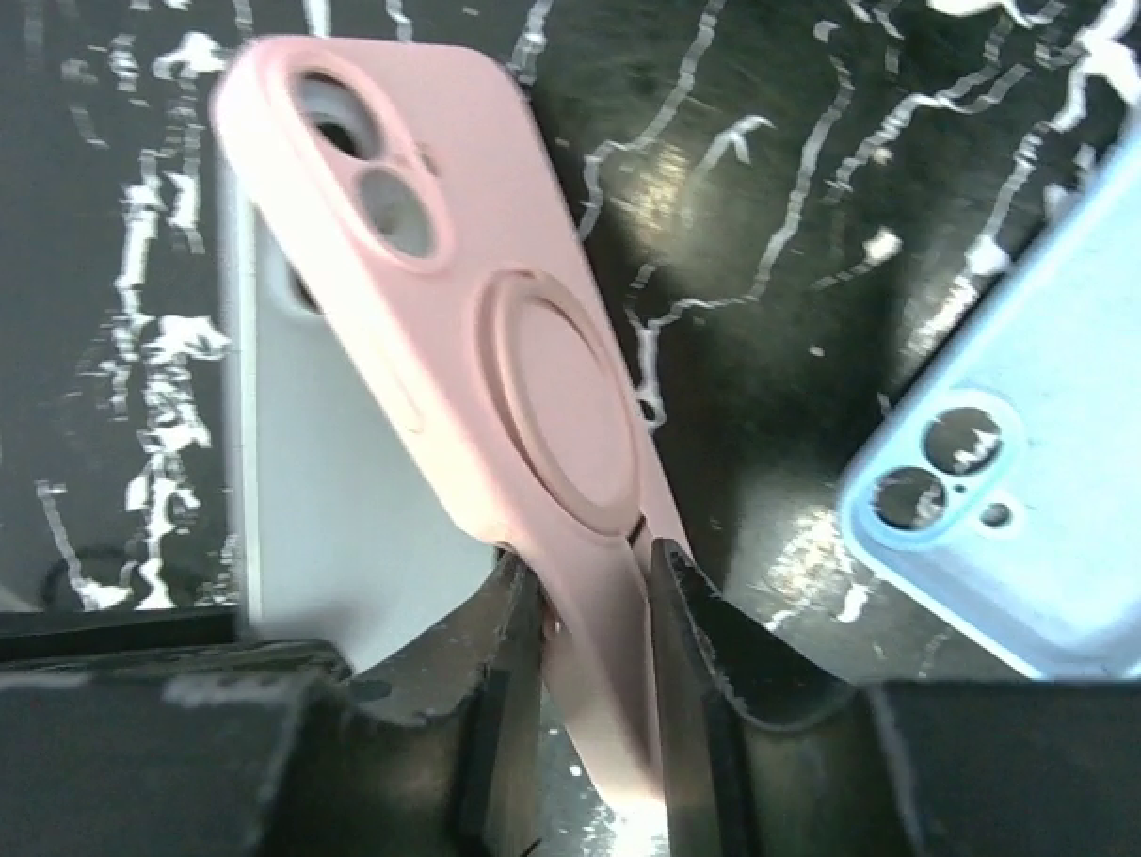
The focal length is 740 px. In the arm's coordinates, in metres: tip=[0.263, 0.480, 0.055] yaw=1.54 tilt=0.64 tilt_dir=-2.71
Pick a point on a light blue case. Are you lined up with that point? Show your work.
Light blue case: pixel (1047, 532)
Where the gripper would land if lowered straight down: (601, 556)
Gap right in the image ~ 0.090 m
Gap up in the image ~ -0.002 m
Image right, in the arm's axes = (cos(yaw), sin(yaw)) = (cos(1.54), sin(1.54)) = (0.031, 1.000)
Image up, in the arm's axes = (-sin(yaw), cos(yaw)) = (-1.000, 0.031)
Move = gap right * image right + gap up * image up = 0.090 * (0.031, 1.000) + (-0.002) * (-1.000, 0.031) = (0.005, 0.090) m
Goal = tip + move = (0.263, 0.480) + (0.005, 0.090) = (0.268, 0.570) m
Length of the move = sqrt(0.005**2 + 0.090**2) = 0.090 m
Lined up (within 0.02 m)? 0.090 >= 0.02, so no
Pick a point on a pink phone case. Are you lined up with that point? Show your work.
Pink phone case: pixel (437, 253)
Where the gripper would land if lowered straight down: (601, 556)
Gap right in the image ~ -0.020 m
Gap up in the image ~ 0.059 m
Image right, in the arm's axes = (cos(yaw), sin(yaw)) = (cos(1.54), sin(1.54)) = (0.031, 1.000)
Image up, in the arm's axes = (-sin(yaw), cos(yaw)) = (-1.000, 0.031)
Move = gap right * image right + gap up * image up = -0.020 * (0.031, 1.000) + 0.059 * (-1.000, 0.031) = (-0.060, -0.018) m
Goal = tip + move = (0.263, 0.480) + (-0.060, -0.018) = (0.203, 0.462) m
Length of the move = sqrt((-0.060)**2 + (-0.018)**2) = 0.063 m
Lined up (within 0.02 m)? 0.063 >= 0.02, so no
